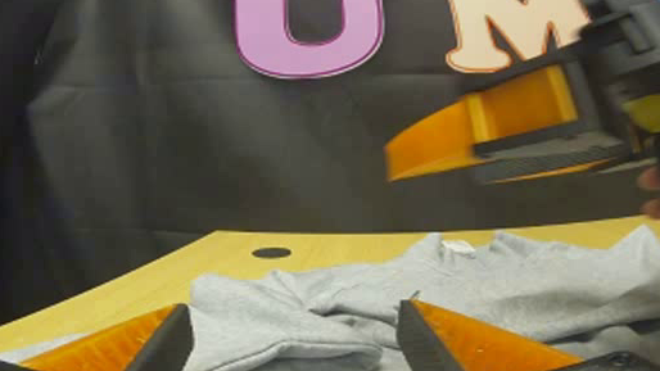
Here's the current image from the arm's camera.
The point at column 622, row 179 has a depth from the camera of 61 cm.
Seen from the camera, the point at column 141, row 220 lies at a depth of 67 cm.
The z-distance from the camera to the point at column 543, row 198 is 67 cm.
The point at column 339, row 185 lies at roughly 66 cm from the camera.
